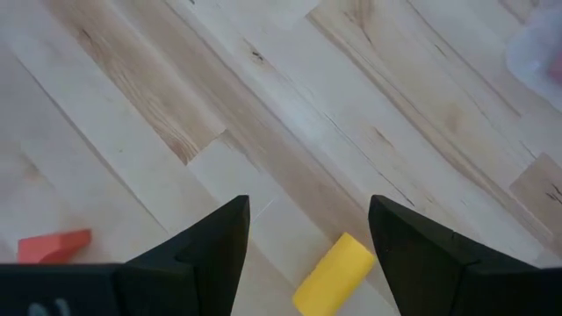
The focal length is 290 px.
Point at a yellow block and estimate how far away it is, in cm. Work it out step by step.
Location: (338, 275)
Endpoints: (316, 266), (350, 294)
Size in pixels = √((350 − 316)² + (294 − 266)²) = 44 px
Actual size ≈ 2.9 cm
Depth = focal length × actual size ÷ size in pixels = 290 × 2.9 ÷ 44 = 19.1 cm
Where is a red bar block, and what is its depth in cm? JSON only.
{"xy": [51, 248], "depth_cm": 18.9}
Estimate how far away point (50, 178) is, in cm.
22.3
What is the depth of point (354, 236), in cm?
22.0
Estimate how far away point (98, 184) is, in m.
0.22
